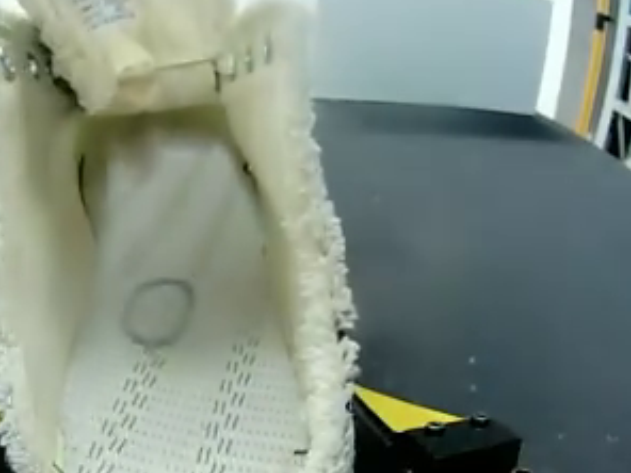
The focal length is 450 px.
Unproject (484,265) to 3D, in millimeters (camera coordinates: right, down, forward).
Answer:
(81, 13, 203)

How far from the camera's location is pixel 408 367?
5.69 inches

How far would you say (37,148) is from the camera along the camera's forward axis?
0.350 feet

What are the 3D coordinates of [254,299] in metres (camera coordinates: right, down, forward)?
(-0.018, 0.019, 0.136)

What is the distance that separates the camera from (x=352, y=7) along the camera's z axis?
358 millimetres

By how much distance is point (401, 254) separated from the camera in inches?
7.89

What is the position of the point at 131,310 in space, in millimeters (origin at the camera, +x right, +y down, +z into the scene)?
(-54, 22, 125)

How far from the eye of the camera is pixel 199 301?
5.26 inches

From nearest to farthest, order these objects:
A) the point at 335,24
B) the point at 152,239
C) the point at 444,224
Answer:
the point at 152,239 < the point at 444,224 < the point at 335,24

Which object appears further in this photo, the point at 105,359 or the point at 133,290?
the point at 133,290

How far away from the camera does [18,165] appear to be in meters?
0.09

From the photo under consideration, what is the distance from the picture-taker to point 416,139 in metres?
0.34

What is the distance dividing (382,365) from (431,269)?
0.208 ft

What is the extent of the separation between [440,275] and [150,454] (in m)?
0.14

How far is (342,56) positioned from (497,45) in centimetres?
18.2

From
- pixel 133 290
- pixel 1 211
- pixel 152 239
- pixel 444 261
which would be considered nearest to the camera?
pixel 1 211

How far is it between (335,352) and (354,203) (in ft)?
0.50

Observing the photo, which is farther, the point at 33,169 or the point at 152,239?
the point at 152,239

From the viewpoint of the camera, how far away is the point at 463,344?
0.16 meters

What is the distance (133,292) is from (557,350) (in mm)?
162

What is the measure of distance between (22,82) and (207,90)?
6.9 cm

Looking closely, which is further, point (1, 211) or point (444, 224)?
point (444, 224)

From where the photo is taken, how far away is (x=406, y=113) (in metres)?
0.39
